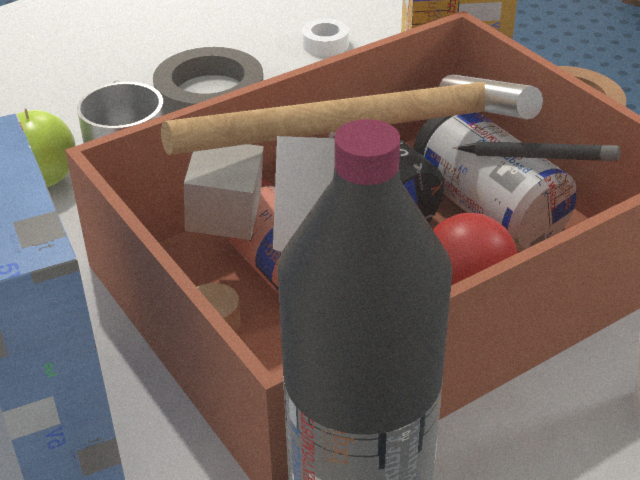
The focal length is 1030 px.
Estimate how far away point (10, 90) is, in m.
1.10
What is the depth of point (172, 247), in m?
0.89
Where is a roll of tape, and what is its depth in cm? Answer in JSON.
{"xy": [325, 37], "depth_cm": 113.8}
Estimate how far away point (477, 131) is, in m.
0.89
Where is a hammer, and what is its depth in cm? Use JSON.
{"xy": [349, 110], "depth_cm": 80.7}
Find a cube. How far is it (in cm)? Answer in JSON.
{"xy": [223, 191], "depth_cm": 77.2}
